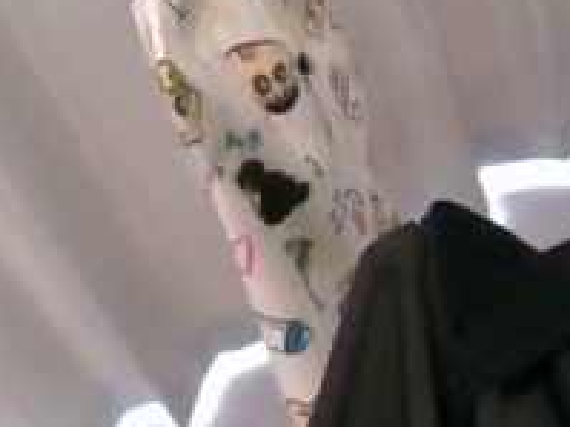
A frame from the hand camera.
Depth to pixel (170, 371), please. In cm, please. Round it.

About 132 cm

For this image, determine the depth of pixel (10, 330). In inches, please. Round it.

About 47 in

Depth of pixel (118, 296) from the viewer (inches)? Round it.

About 48 in

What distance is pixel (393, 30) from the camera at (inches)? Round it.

About 50 in

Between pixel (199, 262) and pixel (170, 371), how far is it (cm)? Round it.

About 17 cm

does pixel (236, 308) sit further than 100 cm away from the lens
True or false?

True

